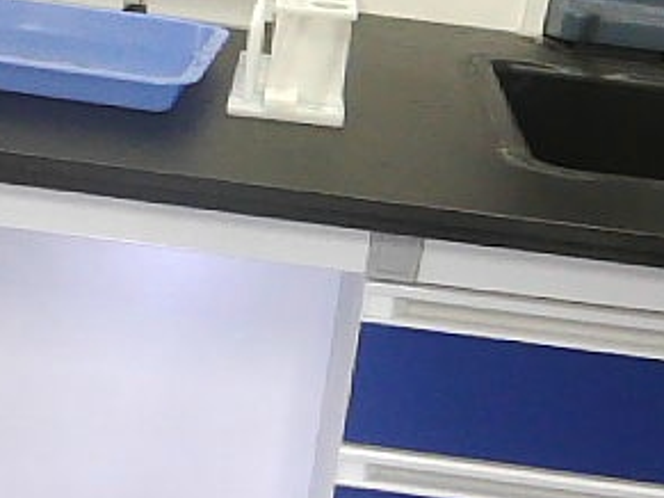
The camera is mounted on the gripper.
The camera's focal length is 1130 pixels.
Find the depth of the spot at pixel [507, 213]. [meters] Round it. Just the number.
0.81
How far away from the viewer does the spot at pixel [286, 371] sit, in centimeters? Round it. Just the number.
127
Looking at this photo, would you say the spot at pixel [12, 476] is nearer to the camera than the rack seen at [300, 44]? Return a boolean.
false
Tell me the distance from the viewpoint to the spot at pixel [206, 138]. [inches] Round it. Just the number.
35
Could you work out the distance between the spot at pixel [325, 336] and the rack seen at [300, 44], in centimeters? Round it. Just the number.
39
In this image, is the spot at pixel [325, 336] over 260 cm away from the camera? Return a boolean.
false
